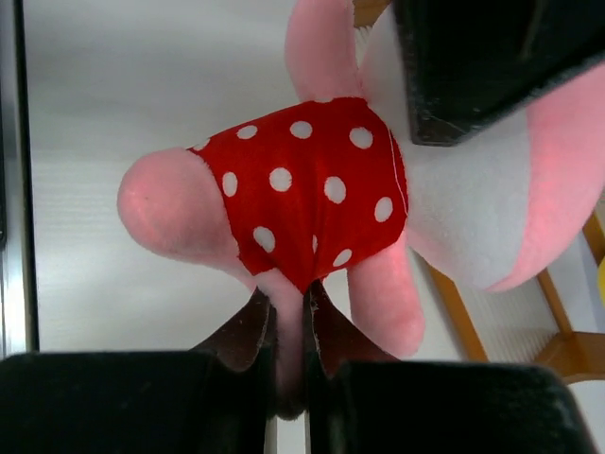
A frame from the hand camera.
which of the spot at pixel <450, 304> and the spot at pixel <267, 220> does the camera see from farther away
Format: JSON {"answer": "spot at pixel <450, 304>"}
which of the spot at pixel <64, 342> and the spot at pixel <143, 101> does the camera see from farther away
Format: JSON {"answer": "spot at pixel <143, 101>"}
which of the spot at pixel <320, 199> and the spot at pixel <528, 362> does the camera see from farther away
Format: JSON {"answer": "spot at pixel <528, 362>"}
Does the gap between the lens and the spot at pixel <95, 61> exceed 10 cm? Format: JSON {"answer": true}
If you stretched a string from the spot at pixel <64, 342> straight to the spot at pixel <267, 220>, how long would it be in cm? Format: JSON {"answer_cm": 22.2}
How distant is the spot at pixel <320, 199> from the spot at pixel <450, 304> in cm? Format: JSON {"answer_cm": 34.2}
